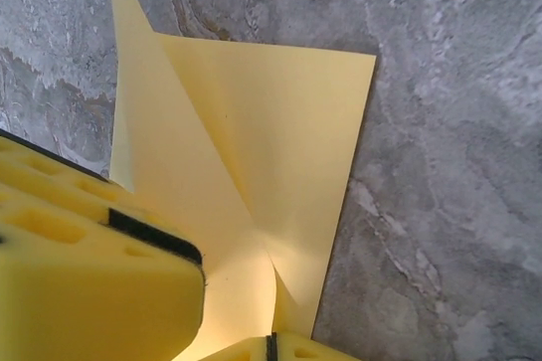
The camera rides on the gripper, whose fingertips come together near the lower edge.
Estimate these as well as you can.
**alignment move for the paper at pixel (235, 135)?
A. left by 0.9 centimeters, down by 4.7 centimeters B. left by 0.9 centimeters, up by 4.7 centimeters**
B

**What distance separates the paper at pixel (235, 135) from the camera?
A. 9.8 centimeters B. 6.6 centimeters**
A

